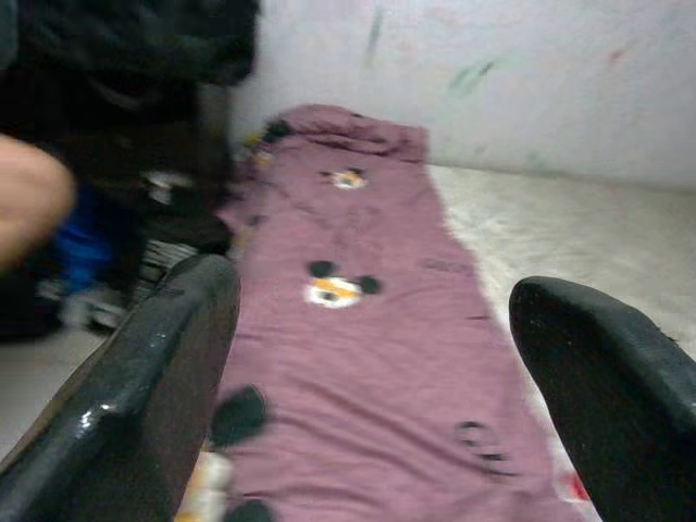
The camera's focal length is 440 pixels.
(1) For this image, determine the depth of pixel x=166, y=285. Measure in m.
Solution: Somewhere near 0.080 m.
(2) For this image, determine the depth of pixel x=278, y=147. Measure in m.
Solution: Somewhere near 1.267 m.
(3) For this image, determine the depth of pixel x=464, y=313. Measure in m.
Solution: Somewhere near 0.741 m.
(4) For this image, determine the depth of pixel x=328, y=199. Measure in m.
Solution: Somewhere near 1.026 m.
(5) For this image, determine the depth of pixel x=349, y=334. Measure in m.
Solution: Somewhere near 0.660 m.
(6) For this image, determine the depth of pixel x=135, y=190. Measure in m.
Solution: Somewhere near 1.041 m.
